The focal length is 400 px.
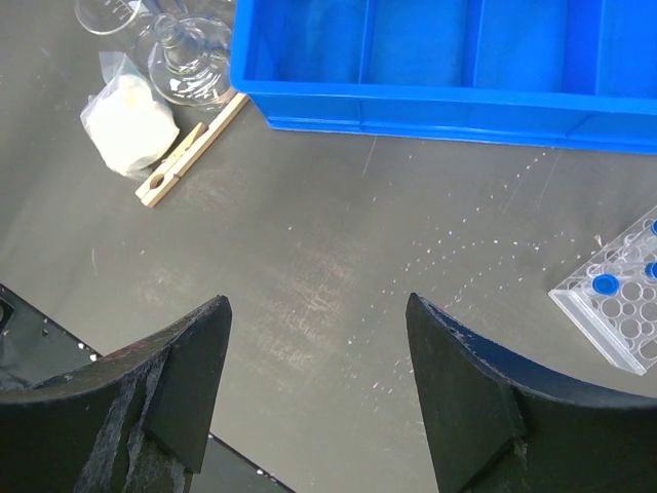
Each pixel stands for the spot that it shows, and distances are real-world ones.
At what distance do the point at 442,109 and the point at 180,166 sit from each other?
9.05 inches

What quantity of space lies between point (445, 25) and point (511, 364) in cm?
35.1

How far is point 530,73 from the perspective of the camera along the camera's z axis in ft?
1.106

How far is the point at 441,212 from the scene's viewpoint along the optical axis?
0.343 meters

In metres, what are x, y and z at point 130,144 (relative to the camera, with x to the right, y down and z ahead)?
(-0.170, -0.091, 0.344)

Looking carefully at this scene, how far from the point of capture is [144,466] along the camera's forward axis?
77mm

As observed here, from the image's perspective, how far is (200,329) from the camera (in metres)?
0.113

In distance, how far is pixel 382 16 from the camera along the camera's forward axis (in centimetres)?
36.0

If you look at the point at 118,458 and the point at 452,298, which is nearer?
the point at 118,458

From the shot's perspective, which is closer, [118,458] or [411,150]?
[118,458]

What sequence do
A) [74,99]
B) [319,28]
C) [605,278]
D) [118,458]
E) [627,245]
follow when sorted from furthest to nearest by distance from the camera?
[74,99], [319,28], [627,245], [605,278], [118,458]

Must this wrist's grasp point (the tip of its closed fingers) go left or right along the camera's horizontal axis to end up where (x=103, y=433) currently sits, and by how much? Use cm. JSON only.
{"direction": "left", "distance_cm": 3.2}

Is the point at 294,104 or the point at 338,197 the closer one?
the point at 294,104

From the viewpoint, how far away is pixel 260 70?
31.9cm

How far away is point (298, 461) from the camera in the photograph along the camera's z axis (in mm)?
342

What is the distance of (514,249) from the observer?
1.093ft

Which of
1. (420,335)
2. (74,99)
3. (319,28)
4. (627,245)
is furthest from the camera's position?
(74,99)

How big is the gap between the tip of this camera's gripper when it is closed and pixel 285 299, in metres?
0.210

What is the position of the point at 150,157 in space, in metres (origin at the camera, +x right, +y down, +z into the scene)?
(-0.155, -0.080, 0.349)

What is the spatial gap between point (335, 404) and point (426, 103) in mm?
249

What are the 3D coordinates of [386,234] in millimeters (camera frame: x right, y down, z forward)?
(50, -13, 348)

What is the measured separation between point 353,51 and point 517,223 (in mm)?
208

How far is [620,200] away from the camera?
32.5 centimetres

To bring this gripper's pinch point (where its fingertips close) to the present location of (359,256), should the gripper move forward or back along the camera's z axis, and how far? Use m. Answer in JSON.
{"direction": "forward", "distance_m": 0.200}

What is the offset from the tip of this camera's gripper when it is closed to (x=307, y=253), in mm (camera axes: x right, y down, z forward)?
(-15, -17, 206)

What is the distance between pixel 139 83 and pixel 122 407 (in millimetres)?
347

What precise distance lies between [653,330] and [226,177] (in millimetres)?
373
